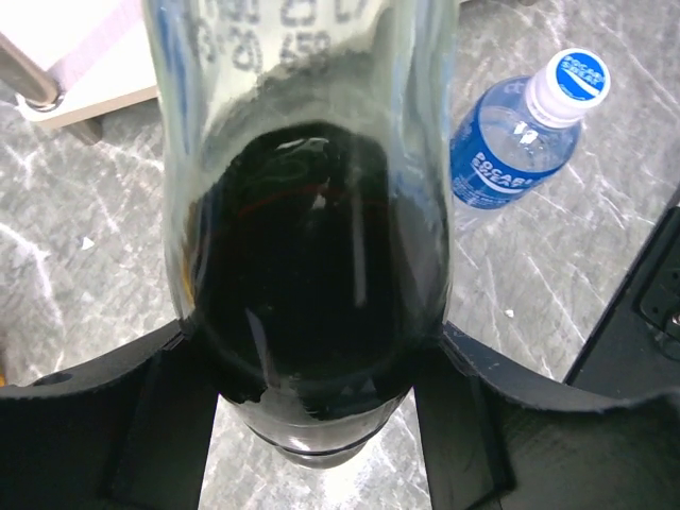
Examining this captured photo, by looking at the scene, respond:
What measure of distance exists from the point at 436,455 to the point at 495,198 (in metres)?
0.198

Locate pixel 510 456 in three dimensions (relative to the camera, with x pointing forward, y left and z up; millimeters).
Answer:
(62, -26, -30)

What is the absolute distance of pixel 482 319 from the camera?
1.237 ft

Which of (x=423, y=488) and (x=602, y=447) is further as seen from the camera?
(x=423, y=488)

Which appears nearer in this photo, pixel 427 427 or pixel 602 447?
pixel 602 447

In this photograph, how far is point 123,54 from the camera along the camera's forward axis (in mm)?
327

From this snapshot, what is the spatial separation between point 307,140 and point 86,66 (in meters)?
0.347

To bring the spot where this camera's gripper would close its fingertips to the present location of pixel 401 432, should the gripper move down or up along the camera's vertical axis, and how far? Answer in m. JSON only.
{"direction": "down", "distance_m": 0.133}

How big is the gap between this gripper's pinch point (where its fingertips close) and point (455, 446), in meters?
0.071

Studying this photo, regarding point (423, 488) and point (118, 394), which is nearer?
point (118, 394)

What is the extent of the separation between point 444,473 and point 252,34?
0.100m

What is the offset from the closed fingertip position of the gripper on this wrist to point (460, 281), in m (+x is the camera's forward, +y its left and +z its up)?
(0.232, -0.118, -0.004)

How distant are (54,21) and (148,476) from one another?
38.6 cm

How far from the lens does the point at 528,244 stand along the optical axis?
391 millimetres

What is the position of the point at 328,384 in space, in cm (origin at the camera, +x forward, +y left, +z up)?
(8.3, 0.2, -2.5)

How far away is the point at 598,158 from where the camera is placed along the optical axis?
41.1 centimetres

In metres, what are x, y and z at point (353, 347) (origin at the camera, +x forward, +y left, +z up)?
(0.080, -0.003, -0.017)

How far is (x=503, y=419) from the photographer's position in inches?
2.53

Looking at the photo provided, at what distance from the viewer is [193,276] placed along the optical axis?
80mm

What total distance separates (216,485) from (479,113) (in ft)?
1.119

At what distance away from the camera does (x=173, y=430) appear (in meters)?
0.094

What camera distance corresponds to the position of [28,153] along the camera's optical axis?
1.227 feet

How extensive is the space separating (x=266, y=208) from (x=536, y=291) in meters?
0.374

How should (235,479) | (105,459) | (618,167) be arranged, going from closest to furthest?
(105,459), (235,479), (618,167)

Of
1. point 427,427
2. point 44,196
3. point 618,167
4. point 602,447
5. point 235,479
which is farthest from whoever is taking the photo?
point 618,167

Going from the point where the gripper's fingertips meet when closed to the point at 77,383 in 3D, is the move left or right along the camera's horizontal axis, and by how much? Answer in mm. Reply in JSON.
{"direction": "left", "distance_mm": 40}

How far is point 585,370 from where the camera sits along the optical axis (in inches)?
14.67
